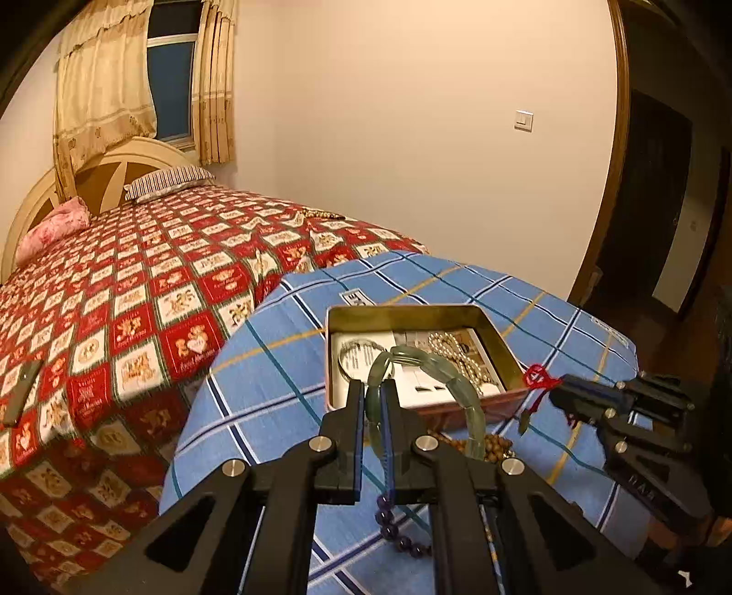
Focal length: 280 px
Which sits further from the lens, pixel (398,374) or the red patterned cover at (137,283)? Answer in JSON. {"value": "red patterned cover at (137,283)"}
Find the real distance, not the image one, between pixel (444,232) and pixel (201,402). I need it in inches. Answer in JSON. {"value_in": 56.8}
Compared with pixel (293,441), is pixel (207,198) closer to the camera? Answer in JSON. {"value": false}
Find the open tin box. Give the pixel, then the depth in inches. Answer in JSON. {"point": [490, 332], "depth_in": 12.7}
